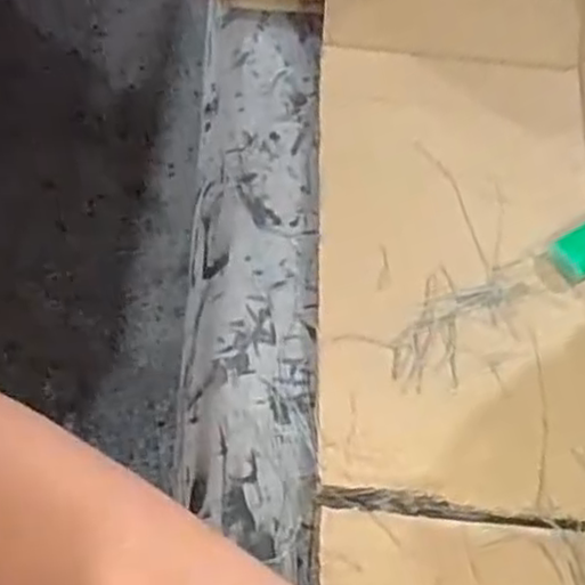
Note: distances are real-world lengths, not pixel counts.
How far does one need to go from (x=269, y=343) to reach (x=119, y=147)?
118.8cm

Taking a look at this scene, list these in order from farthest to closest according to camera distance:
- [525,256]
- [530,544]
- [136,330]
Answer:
[136,330], [525,256], [530,544]

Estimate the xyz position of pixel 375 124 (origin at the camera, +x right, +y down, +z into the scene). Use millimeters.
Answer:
(45, -92, 462)

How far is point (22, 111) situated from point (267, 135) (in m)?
1.203

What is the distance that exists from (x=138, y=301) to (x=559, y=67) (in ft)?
3.080

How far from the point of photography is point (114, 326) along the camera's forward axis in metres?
1.301

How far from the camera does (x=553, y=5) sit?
1.619 ft

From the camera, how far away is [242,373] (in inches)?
14.75

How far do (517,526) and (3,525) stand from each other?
21.0 centimetres

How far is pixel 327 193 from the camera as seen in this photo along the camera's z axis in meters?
0.441

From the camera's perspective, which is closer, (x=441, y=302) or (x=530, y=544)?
(x=530, y=544)

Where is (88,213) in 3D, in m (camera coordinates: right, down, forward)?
(-0.346, -0.133, 1.379)

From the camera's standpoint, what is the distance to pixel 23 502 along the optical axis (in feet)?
0.942

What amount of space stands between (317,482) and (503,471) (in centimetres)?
8.4

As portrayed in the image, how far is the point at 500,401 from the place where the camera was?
0.384 m

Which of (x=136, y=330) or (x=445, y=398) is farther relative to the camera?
(x=136, y=330)

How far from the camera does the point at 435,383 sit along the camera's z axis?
0.384 m

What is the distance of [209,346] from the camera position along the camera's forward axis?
1.264ft

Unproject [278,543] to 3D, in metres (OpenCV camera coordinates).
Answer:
(-0.006, 0.103, 0.335)

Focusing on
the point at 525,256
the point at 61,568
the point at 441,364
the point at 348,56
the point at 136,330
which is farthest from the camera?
the point at 136,330

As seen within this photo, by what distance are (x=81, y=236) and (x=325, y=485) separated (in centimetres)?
109.5

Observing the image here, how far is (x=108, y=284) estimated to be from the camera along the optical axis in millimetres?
1348

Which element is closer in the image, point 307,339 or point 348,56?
point 307,339
